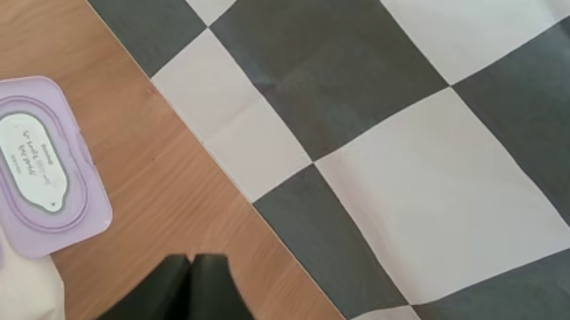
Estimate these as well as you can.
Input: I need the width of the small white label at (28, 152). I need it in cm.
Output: 2.9 centimeters
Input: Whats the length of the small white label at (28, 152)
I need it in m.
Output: 0.067 meters
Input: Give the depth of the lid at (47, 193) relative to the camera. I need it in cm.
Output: 32.2 centimeters
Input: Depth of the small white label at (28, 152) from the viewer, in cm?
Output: 32.4 centimeters
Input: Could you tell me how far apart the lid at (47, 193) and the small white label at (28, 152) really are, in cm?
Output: 2.8 centimeters
